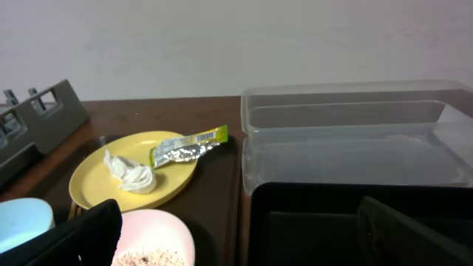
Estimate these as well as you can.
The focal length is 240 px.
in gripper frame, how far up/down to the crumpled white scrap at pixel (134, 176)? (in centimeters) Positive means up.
-12.0

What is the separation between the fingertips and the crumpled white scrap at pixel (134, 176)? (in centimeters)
27.1

